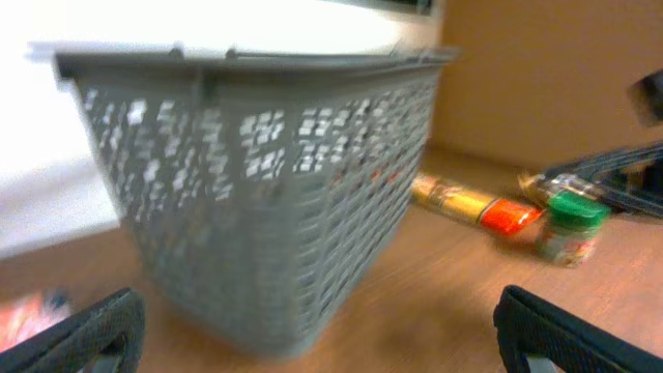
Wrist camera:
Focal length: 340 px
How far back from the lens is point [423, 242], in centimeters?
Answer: Point [423, 242] appears at a camera distance of 54 cm.
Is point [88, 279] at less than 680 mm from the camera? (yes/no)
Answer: yes
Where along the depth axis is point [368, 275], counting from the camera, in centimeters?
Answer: In this image, the depth of point [368, 275] is roughly 46 cm.
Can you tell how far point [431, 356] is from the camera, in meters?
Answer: The distance from the camera to point [431, 356] is 0.34 m.
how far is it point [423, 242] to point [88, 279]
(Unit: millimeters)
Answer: The vector from point [423, 242] to point [88, 279] has a length of 477 mm.
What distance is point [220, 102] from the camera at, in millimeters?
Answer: The range from the camera to point [220, 102] is 197 mm.
